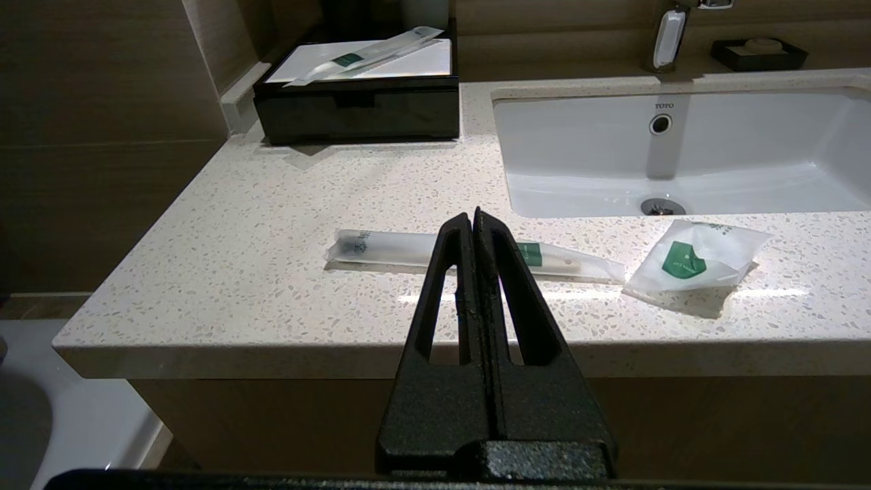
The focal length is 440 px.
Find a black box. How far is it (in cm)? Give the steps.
Location: (400, 107)
Opposite edges: (254, 89), (458, 79)
Apparent span = √((458 - 254)² + (89 - 79)²) = 204 px
Actual span ≈ 21.0 cm
Distance = focal length · actual span / apparent span = 440 · 21.0 / 204 = 45.3 cm
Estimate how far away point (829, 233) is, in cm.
33.3
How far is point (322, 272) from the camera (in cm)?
32.9
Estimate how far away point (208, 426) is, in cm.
37.0
